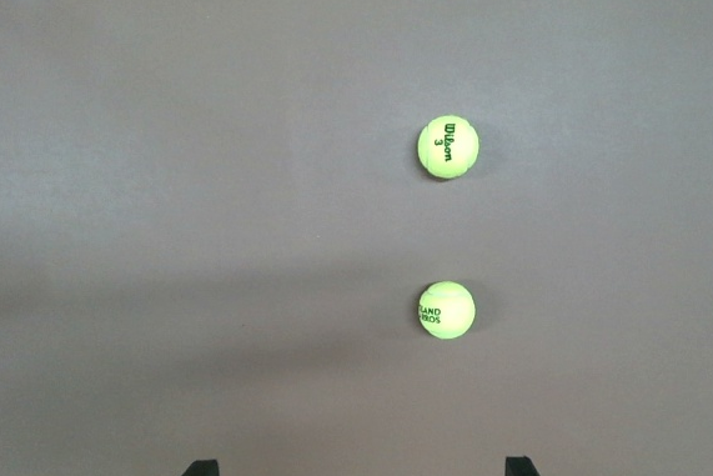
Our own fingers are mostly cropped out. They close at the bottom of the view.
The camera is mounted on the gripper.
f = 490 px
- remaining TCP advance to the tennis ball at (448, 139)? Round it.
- 15 inches
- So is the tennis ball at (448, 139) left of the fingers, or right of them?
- Right
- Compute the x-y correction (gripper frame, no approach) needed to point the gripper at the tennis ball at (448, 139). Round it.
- Right 3 inches, up 7 inches
